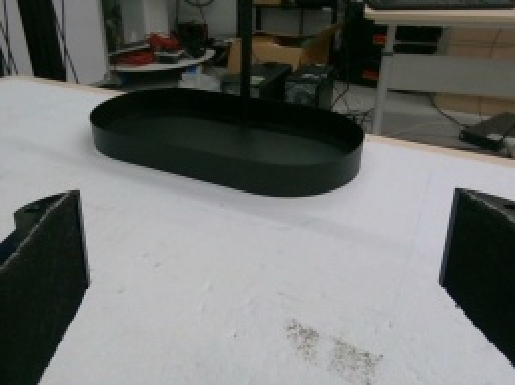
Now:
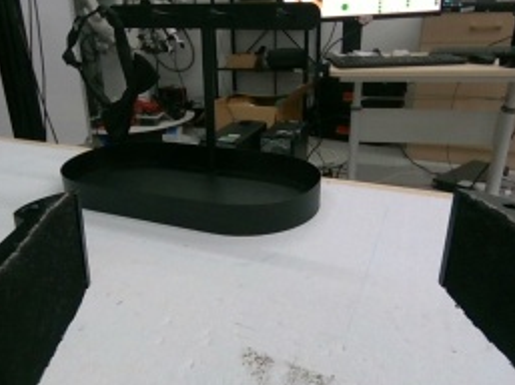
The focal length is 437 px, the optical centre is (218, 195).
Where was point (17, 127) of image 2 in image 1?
[36, 64]
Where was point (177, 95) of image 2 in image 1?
[197, 31]
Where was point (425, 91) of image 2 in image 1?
[462, 36]
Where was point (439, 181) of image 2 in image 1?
[467, 134]
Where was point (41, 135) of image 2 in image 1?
[61, 73]
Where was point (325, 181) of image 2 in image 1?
[366, 140]
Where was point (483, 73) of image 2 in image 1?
out of view
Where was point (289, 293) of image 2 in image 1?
[332, 262]
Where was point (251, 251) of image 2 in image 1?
[290, 214]
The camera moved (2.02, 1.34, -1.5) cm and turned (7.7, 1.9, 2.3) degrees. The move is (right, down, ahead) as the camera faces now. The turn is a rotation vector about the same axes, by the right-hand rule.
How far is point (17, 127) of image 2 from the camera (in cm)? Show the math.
Same point in image 1: (36, 64)
Lens distortion: small
Corrected for the turn = (36, 64) rotated by (-7.7, -1.9, -2.3) degrees = (21, 132)
Shift in y = 132 − 127 = 5 px, too small to triangulate
Depth ≈ 142.6 cm
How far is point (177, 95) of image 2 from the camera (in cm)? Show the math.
Same point in image 1: (197, 31)
Lens distortion: small
Corrected for the turn = (197, 31) rotated by (-7.7, -1.9, -2.3) degrees = (178, 96)
Shift in x = 178 − 177 = 1 px, too small to triangulate
Depth ≈ 339.9 cm
